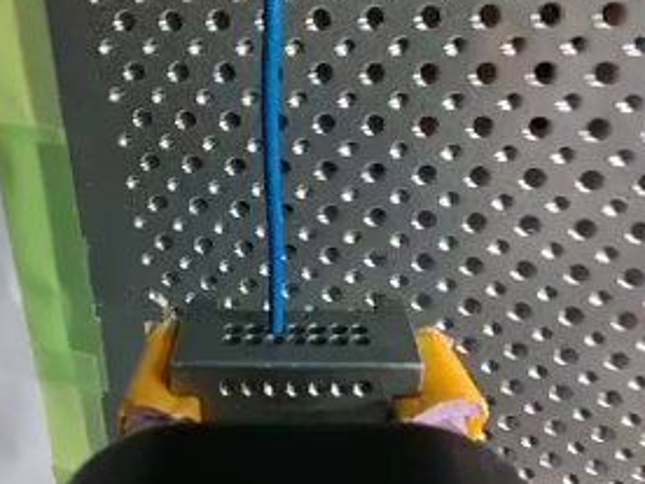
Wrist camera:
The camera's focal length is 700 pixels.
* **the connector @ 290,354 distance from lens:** 115 mm
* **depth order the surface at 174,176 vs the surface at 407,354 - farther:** the surface at 174,176
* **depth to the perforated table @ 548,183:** 275 mm
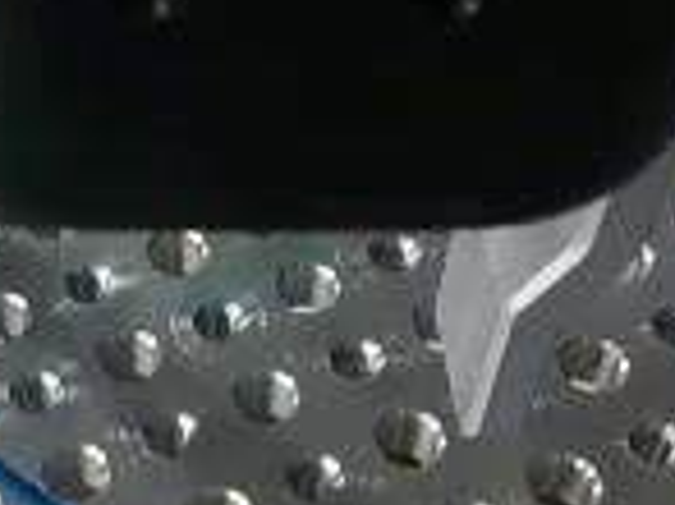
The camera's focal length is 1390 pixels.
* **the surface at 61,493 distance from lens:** 180 mm
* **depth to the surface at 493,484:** 185 mm
